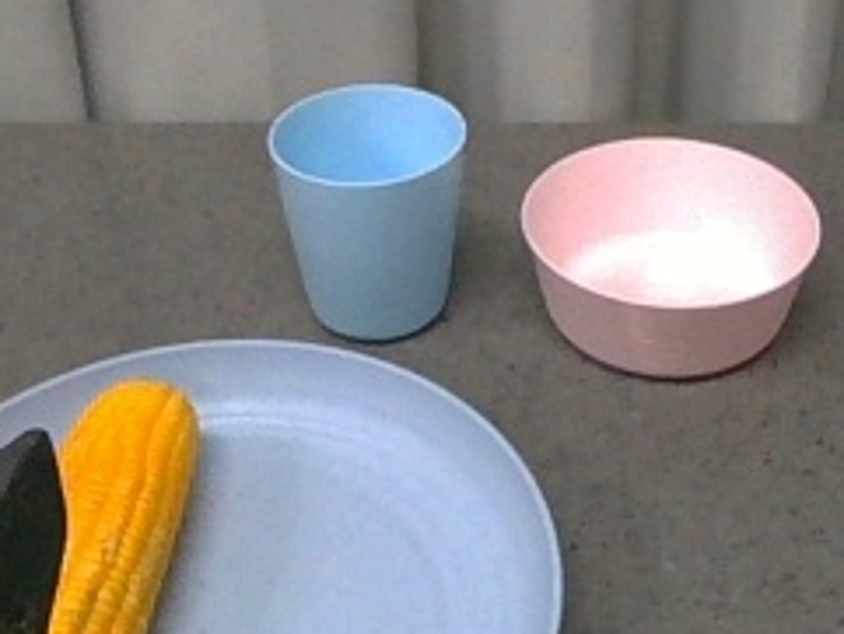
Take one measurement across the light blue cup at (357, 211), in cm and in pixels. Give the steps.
Physical span ≈ 6.6 cm
Opposite edges: (285, 211), (457, 211)
Span in the image = 457 - 285 = 172 px
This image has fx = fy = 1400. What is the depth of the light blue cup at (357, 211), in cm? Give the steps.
Depth = focal length * physical span / span in the image = 1400 * 6.6 / 172 = 53.7 cm
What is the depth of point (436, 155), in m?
0.56
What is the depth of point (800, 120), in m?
0.72
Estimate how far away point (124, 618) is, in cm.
39.9
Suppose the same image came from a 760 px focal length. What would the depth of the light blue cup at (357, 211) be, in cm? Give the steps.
Depth = focal length * physical span / span in the image = 760 * 6.6 / 172 = 29.2 cm
